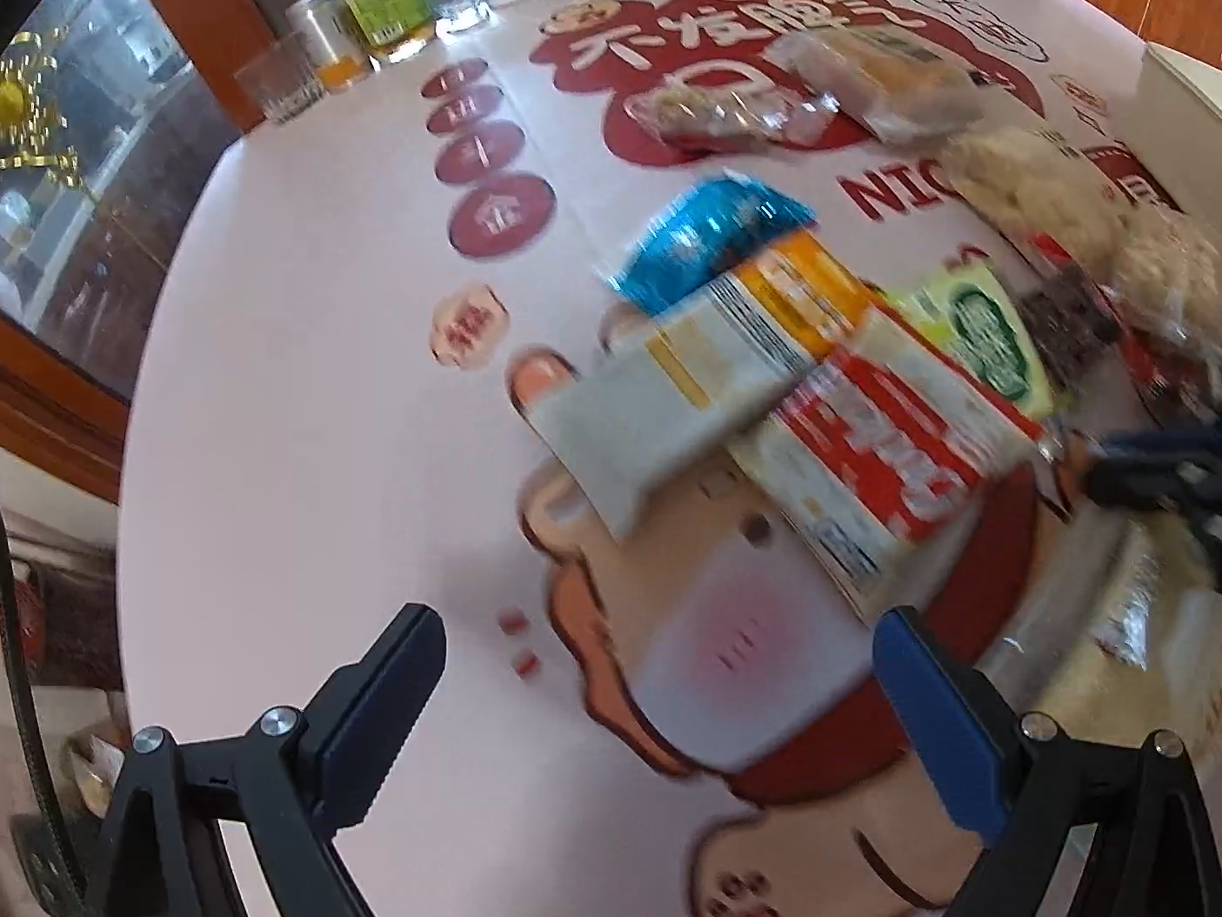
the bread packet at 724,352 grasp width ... 4.5 centimetres
